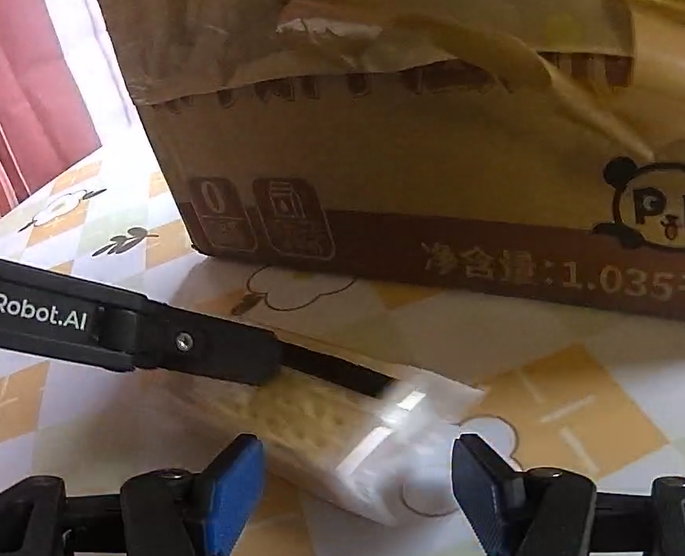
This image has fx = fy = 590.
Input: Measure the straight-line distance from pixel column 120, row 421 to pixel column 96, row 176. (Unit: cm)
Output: 35
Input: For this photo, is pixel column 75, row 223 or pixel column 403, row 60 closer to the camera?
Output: pixel column 403, row 60
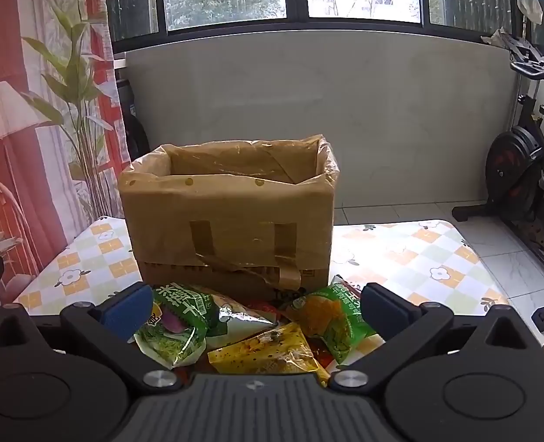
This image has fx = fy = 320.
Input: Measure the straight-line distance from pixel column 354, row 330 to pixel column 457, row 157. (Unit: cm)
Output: 166
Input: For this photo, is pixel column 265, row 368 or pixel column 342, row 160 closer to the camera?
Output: pixel column 265, row 368
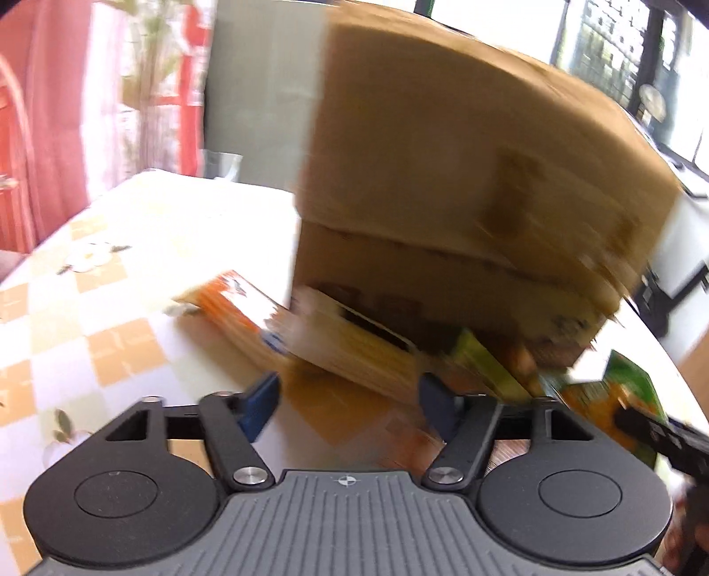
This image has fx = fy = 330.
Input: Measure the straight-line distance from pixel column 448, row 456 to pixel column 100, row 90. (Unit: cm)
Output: 56
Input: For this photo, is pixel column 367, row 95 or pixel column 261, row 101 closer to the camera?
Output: pixel column 367, row 95
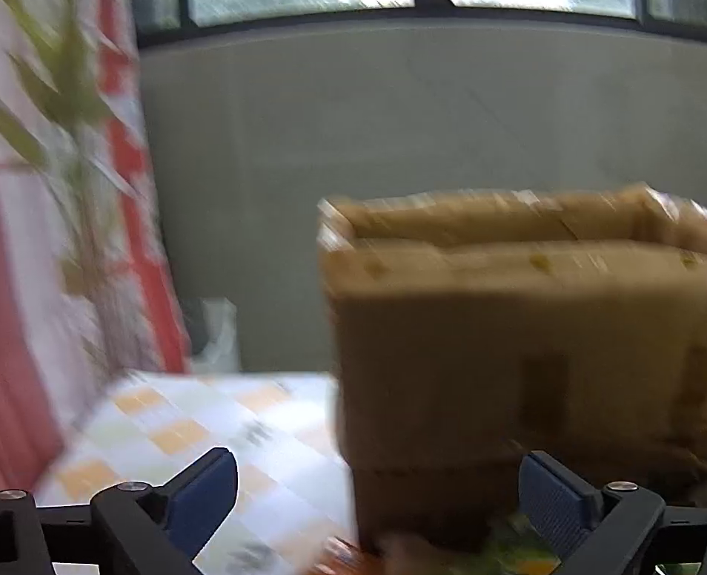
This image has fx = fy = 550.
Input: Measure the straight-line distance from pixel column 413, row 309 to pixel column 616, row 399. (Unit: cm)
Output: 14
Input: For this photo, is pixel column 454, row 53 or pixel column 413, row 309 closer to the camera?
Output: pixel column 413, row 309
